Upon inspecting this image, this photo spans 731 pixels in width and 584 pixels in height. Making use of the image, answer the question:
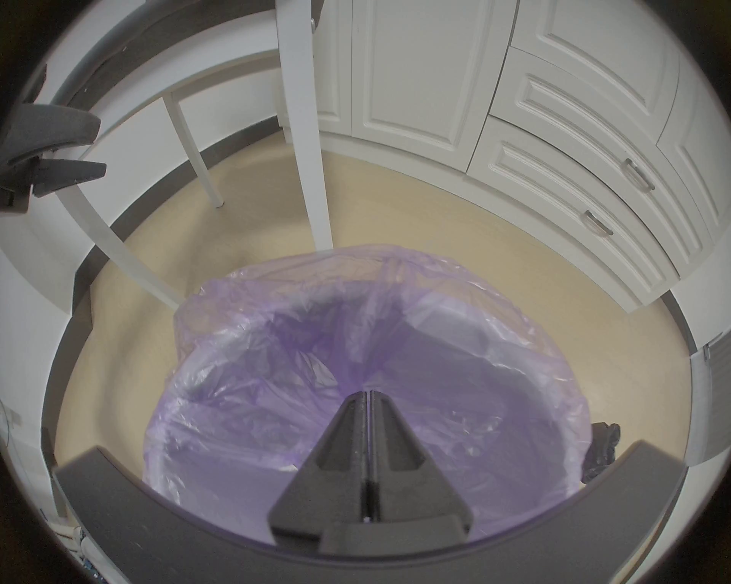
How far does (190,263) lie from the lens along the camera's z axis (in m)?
0.403

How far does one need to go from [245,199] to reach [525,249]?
2.800 feet

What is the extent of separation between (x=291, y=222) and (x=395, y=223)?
26.2 cm

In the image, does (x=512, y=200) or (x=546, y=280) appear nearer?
(x=546, y=280)

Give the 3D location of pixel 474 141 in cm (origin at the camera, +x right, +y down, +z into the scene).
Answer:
(28.5, -39.5, 39.9)

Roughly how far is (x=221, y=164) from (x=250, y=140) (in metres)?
0.213

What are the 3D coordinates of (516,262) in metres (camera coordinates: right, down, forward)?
(0.396, -0.079, 0.437)

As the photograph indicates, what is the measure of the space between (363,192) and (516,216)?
1.551 feet

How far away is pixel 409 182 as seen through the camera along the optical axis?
0.585 meters

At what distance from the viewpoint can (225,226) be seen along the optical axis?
46.7cm

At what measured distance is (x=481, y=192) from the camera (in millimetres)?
508

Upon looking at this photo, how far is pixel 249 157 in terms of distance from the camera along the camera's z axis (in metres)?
0.689

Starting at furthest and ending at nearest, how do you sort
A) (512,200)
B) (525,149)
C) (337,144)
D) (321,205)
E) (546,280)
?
(337,144), (512,200), (546,280), (525,149), (321,205)

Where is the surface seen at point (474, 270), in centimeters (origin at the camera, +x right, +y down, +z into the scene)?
(24.8, -5.0, 41.6)

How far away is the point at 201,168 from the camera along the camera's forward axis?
0.388m

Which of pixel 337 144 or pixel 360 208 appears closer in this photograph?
pixel 360 208

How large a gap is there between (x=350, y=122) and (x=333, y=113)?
0.076m

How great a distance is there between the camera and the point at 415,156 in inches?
21.14

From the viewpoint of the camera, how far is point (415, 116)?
1.398 feet

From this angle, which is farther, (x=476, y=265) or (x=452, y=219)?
(x=452, y=219)

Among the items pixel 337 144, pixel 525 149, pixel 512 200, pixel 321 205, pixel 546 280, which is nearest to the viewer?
pixel 321 205

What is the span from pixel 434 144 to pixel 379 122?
7.43 inches

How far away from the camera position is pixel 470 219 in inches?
19.98
